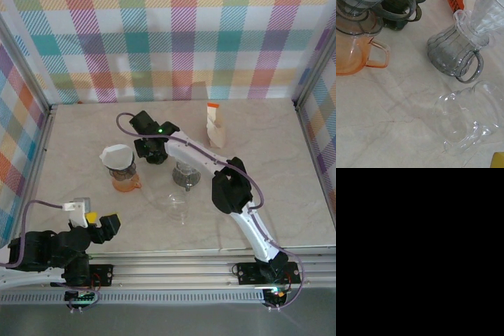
The orange carafe at x=342, y=52 is positioned to the gripper's left.
The approach-axis offset between the TCP and the orange carafe at x=342, y=52 is 245 millimetres.
